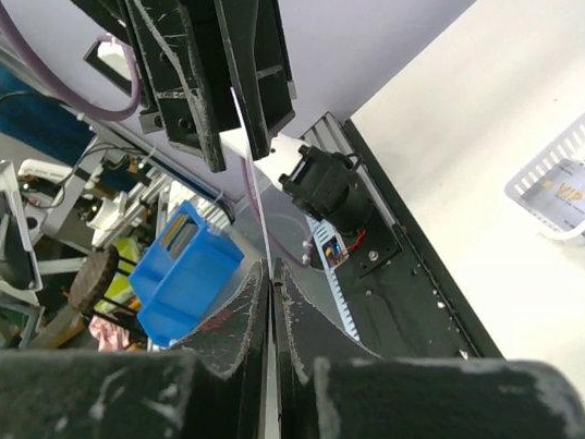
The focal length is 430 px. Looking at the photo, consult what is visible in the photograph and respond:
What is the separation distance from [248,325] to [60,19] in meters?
0.76

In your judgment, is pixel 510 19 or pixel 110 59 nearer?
pixel 110 59

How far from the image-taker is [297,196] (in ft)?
1.84

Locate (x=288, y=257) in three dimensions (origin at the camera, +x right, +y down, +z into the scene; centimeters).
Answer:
(-0.7, 6.5, 73.3)

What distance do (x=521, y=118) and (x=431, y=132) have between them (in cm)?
12.9

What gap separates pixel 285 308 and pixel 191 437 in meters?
0.07

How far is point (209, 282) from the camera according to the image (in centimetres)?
79.2

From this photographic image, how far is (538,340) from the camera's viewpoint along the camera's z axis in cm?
40.3

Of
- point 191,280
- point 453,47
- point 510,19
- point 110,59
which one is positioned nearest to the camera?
point 110,59

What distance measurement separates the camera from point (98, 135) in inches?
30.62

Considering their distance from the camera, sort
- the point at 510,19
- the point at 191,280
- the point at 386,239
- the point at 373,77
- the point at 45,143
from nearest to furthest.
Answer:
the point at 386,239, the point at 510,19, the point at 191,280, the point at 373,77, the point at 45,143

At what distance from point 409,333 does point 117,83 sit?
0.47 m

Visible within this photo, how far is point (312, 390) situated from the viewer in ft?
0.14

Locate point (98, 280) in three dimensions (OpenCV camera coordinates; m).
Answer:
(-0.811, 0.255, 1.769)

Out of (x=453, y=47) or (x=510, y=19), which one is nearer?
(x=510, y=19)

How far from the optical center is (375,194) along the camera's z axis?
650 millimetres

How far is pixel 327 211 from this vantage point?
0.57m

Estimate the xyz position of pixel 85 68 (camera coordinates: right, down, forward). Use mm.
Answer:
(-355, -260, 715)

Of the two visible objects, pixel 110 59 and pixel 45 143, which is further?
pixel 45 143

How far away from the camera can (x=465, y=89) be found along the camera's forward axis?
24.78 inches

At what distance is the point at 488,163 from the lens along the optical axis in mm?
539

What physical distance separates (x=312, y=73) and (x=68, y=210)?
522 millimetres

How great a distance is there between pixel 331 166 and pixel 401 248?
143 mm
